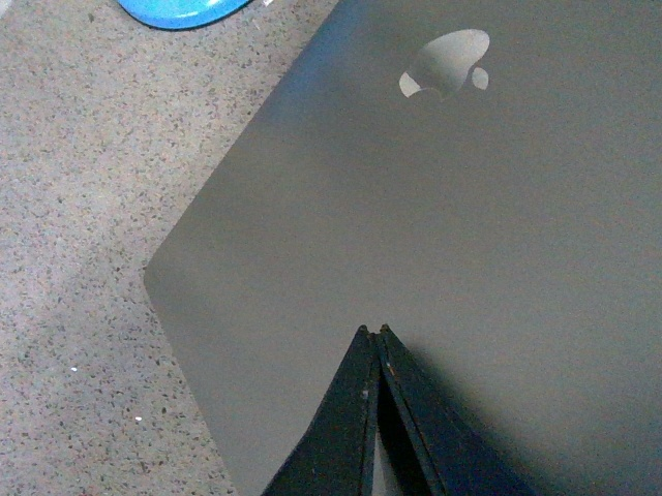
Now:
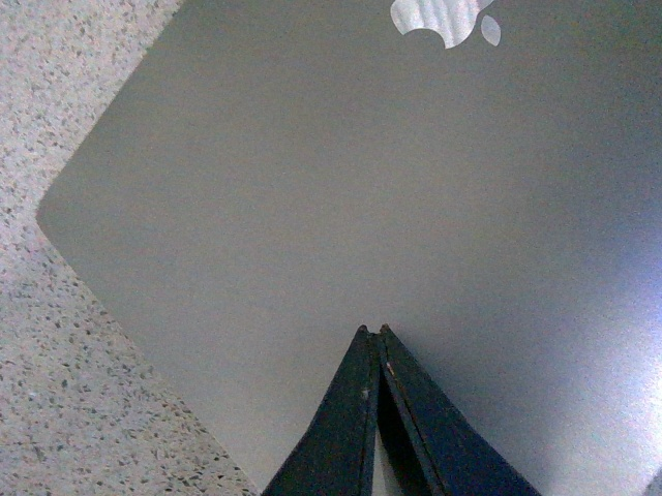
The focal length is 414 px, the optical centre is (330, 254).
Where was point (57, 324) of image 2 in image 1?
[157, 362]
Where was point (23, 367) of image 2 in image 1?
[130, 396]
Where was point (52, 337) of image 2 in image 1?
[153, 372]
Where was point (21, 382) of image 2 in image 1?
[129, 409]
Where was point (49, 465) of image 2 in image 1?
[152, 477]
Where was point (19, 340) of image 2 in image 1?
[127, 374]
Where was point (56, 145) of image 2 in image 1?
[155, 217]
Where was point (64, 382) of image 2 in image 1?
[163, 409]
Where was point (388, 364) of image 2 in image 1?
on the gripper
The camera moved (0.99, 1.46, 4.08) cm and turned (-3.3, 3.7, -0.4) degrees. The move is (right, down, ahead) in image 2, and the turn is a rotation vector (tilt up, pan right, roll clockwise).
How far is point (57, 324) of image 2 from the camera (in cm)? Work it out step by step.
In image 1: (157, 362)
Lens distortion: small
Corrected for the turn = (157, 362) rotated by (3.3, -3.7, 0.4) degrees = (127, 338)
Disparity in x = 127 - 57 = 70 px
Pixels from centre = 127 - 330 = -203 px
Depth = (focal length × move right - pixels from centre × move ahead) / disparity = (414 × 0.99 - (-203) × 4.08) / 70 = (409.86 - (-828.24)) / 70 = 1238.1 / 70 = 17.7 cm
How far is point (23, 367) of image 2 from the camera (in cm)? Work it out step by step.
In image 1: (130, 396)
Lens distortion: small
Corrected for the turn = (130, 396) rotated by (3.3, -3.7, 0.4) degrees = (99, 373)
Disparity in x = 99 - 23 = 76 px
Pixels from centre = 99 - 330 = -231 px
Depth = (focal length × move right - pixels from centre × move ahead) / disparity = (414 × 0.99 - (-231) × 4.08) / 76 = (409.86 - (-942.48)) / 76 = 1352.34 / 76 = 17.8 cm
